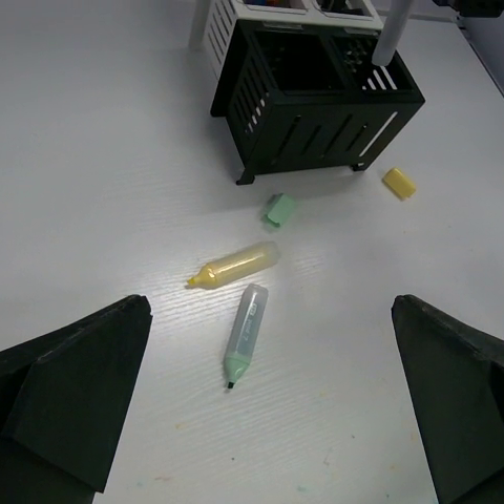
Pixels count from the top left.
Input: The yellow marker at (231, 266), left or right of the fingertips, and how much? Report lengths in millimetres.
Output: left: 48 mm
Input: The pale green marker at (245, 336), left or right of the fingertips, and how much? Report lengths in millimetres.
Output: left: 32 mm
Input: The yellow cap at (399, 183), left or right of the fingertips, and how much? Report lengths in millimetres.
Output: right: 156 mm
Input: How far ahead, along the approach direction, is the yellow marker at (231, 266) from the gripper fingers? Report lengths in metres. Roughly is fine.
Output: 0.17 m
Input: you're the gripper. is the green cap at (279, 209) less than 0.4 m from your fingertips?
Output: yes
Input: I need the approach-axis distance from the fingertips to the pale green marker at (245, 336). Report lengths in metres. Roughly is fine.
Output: 0.10 m
